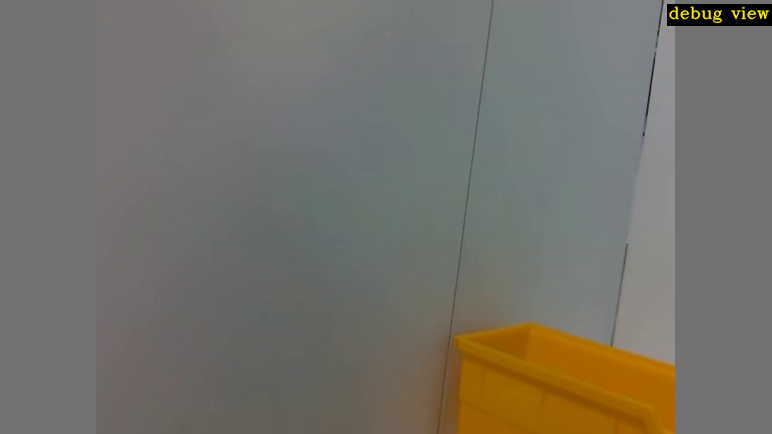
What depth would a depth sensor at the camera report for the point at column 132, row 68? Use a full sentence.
The camera depth at the point at column 132, row 68 is 0.320 m.
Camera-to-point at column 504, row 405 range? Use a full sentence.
From the viewpoint of this photo, the point at column 504, row 405 is 0.492 m away.
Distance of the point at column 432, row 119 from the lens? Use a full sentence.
From the viewpoint of this photo, the point at column 432, row 119 is 0.497 m away.
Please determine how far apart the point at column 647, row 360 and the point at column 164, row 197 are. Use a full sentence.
The distance from the point at column 647, row 360 to the point at column 164, row 197 is 0.457 m.
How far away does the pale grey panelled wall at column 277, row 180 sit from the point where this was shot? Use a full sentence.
Looking through the camera, the pale grey panelled wall at column 277, row 180 is about 0.395 m away.
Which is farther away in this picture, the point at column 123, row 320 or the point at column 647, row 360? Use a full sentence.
When the point at column 123, row 320 and the point at column 647, row 360 are compared by camera distance, the farther is the point at column 647, row 360.
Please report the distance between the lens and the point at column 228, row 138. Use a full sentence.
Along the camera's viewing axis, the point at column 228, row 138 is 0.366 m out.
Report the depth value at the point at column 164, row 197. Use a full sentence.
The camera depth at the point at column 164, row 197 is 0.343 m.
